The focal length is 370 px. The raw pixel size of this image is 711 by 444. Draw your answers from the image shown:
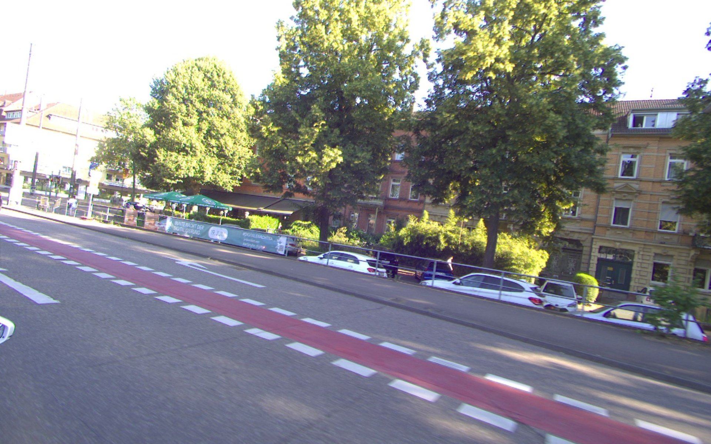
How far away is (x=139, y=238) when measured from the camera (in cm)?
1501

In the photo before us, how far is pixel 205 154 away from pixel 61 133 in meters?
45.8

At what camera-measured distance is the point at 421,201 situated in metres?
34.3

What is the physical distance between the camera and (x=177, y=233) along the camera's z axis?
1795 cm

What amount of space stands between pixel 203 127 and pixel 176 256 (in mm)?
30450

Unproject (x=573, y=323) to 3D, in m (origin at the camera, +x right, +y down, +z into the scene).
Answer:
(5.11, 2.08, 8.61)

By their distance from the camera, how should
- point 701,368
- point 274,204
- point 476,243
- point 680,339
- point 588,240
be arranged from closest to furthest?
point 701,368, point 680,339, point 476,243, point 588,240, point 274,204

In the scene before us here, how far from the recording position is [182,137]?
36.3m

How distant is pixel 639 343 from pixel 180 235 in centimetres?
1799

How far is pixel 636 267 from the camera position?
85.8ft

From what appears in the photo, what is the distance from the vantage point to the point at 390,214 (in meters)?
35.9

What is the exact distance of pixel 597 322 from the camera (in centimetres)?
898

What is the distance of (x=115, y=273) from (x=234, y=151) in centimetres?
3522

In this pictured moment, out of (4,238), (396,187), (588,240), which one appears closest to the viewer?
(4,238)

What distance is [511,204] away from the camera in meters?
15.7

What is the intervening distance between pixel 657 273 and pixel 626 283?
89.4 inches

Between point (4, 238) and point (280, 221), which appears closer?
point (4, 238)

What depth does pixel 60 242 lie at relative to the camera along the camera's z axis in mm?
11242

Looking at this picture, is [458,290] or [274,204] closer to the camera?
[458,290]

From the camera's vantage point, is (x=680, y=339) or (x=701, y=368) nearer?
(x=701, y=368)

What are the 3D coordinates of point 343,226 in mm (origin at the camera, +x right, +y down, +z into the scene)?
(-1391, -513, 38434)

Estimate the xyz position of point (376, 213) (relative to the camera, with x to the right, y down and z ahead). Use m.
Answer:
(1.90, -1.70, 35.18)

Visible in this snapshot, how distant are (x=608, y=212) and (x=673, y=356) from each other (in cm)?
2446
